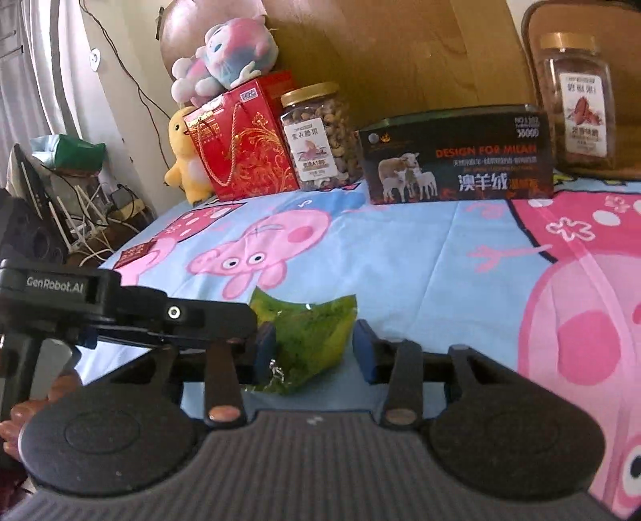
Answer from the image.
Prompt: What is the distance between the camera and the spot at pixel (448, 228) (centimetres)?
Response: About 22.9 centimetres.

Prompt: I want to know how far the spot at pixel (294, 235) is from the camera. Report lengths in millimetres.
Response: About 315 millimetres.

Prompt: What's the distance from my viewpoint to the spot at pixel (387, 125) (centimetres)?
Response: About 27.2 centimetres.

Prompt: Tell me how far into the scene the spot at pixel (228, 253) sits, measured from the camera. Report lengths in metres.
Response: About 0.331 metres.

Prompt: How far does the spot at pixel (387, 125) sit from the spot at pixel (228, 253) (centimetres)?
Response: About 22.1 centimetres.

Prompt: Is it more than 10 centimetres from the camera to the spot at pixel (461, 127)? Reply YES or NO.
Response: YES.

